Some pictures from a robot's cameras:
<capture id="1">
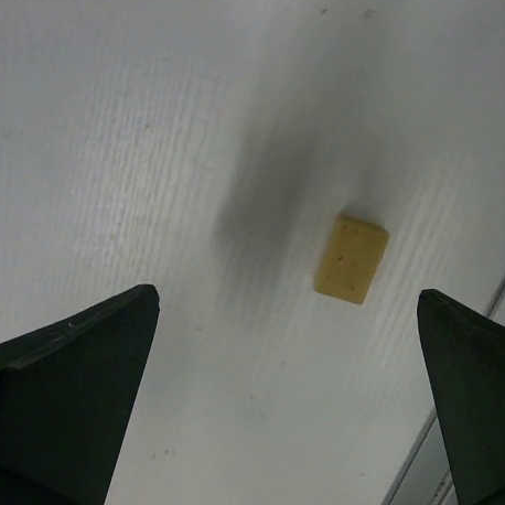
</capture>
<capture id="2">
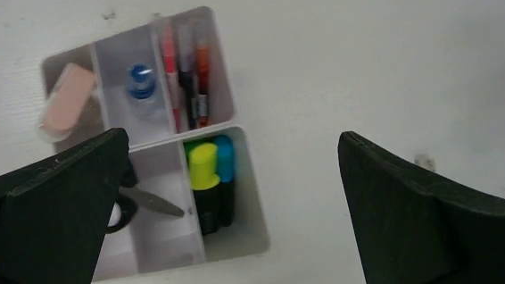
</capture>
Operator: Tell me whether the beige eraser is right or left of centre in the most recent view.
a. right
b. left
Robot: b
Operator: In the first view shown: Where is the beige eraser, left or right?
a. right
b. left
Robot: a
